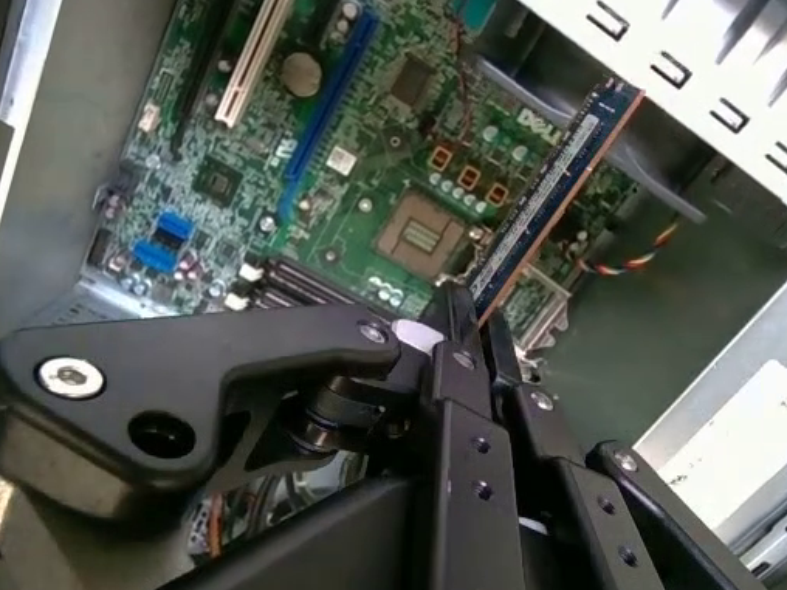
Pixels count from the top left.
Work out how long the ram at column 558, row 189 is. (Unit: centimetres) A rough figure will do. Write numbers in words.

six centimetres

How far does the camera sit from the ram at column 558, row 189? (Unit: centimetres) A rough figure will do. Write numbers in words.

thirteen centimetres

